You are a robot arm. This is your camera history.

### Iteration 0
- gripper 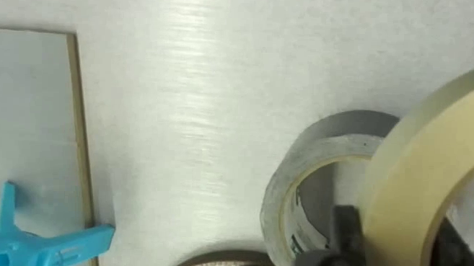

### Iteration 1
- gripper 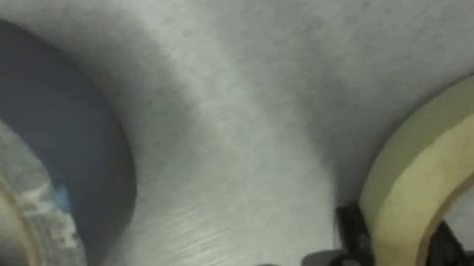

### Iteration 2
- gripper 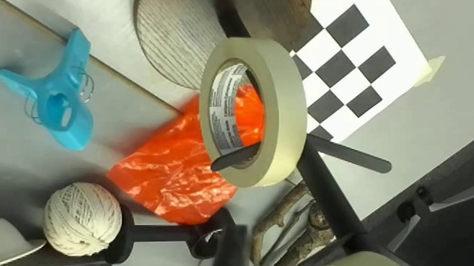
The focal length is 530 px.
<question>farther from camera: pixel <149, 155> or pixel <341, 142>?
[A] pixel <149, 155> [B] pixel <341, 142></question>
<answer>B</answer>
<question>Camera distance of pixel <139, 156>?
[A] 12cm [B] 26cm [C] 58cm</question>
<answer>C</answer>
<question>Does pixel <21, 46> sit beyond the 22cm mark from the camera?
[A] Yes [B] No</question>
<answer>A</answer>
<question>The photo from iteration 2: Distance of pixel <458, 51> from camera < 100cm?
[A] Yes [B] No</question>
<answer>A</answer>
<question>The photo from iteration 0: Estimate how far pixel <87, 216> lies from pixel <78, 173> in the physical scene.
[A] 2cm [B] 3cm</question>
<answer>B</answer>
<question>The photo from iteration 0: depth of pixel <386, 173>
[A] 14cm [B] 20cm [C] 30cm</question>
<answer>A</answer>
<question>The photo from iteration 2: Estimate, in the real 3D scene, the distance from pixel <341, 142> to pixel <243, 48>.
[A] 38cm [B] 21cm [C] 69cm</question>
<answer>A</answer>
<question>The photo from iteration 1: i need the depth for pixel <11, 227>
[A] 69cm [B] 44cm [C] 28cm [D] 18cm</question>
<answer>D</answer>
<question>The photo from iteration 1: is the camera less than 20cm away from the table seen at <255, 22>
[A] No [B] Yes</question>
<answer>B</answer>
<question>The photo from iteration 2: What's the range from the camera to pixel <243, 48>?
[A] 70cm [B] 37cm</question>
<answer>B</answer>
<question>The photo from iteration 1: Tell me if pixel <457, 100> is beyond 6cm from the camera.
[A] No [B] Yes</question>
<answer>B</answer>
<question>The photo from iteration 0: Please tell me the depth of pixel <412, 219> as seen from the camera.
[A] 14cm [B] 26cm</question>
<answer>A</answer>
